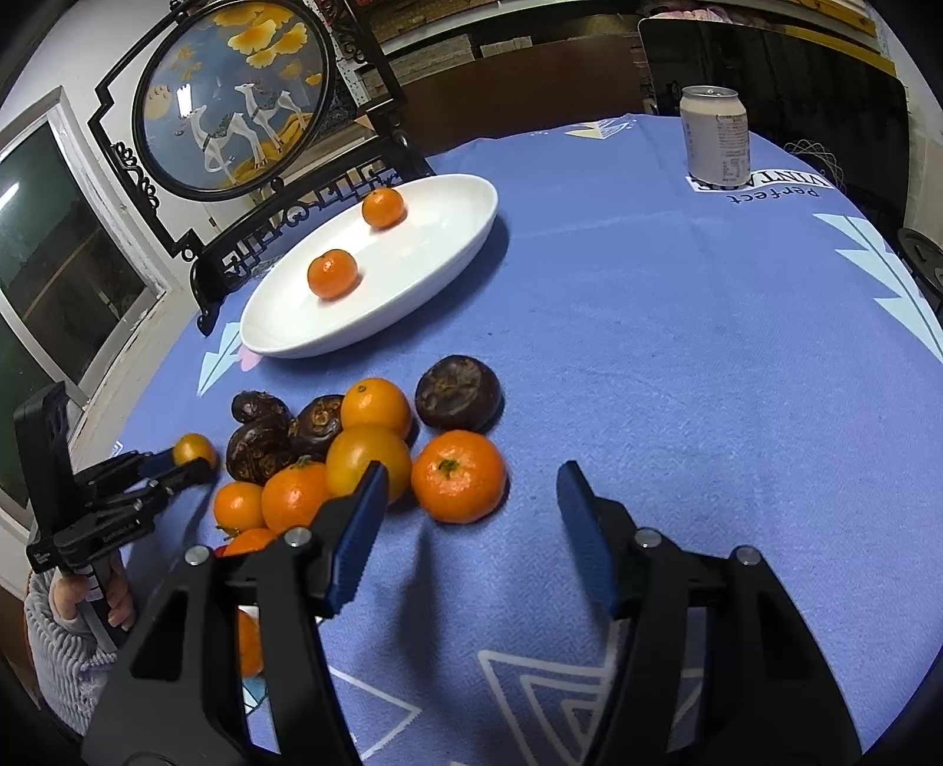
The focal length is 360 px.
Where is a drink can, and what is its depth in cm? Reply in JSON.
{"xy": [715, 126], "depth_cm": 19.2}
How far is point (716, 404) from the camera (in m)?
0.133
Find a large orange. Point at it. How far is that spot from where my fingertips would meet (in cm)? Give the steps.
Where the fingertips would meet: pixel (475, 473), depth ~ 12.9 cm
Large orange: pixel (460, 477), depth ~ 13.1 cm
Forward = object depth - fingertip depth = 13.1 - 12.9 = 0.2 cm
Right of the fingertips ~ -0.6 cm
Down from the fingertips ~ 0.2 cm
Total distance = sqrt(forward**2 + right**2 + down**2) = sqrt(0.2**2 + (-0.6)**2 + 0.2**2) = 0.7 cm
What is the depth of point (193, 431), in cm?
26.8
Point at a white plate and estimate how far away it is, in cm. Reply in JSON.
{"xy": [407, 261], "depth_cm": 29.2}
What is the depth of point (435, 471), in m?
0.134
